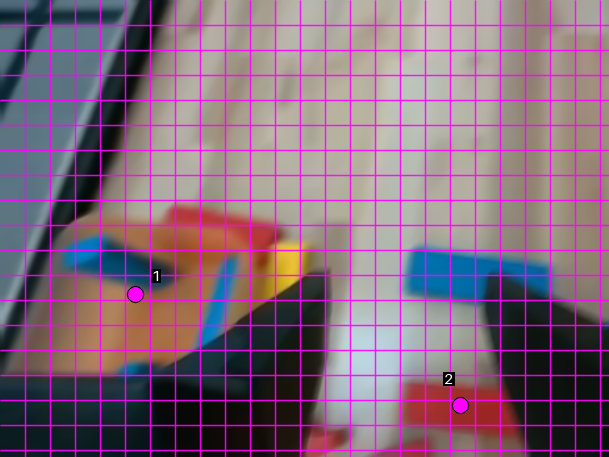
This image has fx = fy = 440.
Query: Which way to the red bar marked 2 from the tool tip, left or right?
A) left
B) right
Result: B)
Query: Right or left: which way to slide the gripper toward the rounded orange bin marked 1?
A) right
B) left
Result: B)
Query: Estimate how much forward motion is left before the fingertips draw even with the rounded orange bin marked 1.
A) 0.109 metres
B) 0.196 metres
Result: B)
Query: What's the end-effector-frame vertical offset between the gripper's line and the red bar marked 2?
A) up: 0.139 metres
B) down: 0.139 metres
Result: B)
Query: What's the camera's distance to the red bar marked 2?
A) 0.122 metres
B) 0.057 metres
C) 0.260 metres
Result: C)
